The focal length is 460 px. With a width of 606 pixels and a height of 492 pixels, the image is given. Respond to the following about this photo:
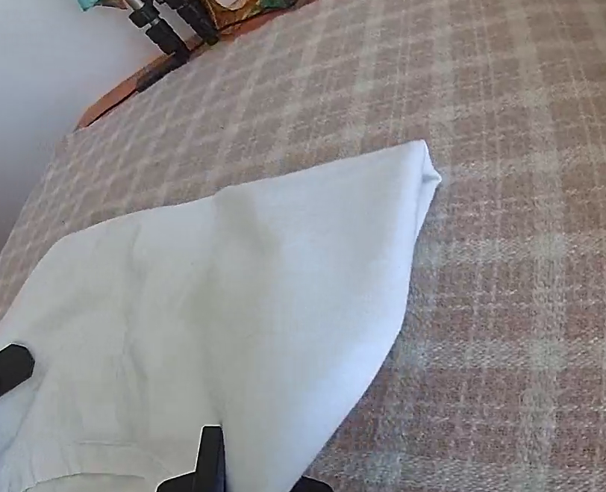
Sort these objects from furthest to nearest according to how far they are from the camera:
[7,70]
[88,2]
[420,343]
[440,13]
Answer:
[7,70] > [88,2] > [440,13] > [420,343]

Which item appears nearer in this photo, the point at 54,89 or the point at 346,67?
the point at 346,67

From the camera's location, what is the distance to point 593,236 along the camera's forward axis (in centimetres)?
13.9

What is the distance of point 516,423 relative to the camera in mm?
121

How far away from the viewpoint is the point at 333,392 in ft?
0.335

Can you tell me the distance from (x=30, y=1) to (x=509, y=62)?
21.80 inches

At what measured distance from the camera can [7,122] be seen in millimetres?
689

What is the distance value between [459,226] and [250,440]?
115mm

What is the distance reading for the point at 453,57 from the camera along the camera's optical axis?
0.226 m

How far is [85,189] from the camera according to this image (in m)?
0.400

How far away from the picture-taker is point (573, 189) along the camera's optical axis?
0.498ft

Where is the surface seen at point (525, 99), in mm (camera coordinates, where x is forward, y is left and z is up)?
(186, -102, 69)

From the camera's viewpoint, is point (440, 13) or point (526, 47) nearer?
point (526, 47)

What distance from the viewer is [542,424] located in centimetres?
11.7

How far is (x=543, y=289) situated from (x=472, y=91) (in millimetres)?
110

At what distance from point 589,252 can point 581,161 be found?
0.134 ft

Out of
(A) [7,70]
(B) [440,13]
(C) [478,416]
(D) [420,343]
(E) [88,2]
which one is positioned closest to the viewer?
(C) [478,416]

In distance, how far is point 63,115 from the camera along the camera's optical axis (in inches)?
26.20

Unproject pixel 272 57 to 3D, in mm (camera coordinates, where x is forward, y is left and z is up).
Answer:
(326, 19, 142)

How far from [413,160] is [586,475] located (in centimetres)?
12.1

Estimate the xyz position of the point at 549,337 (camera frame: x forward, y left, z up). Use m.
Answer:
(0.130, -0.079, -0.025)

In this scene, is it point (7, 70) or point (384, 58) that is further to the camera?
point (7, 70)

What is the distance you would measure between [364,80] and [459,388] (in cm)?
18.0
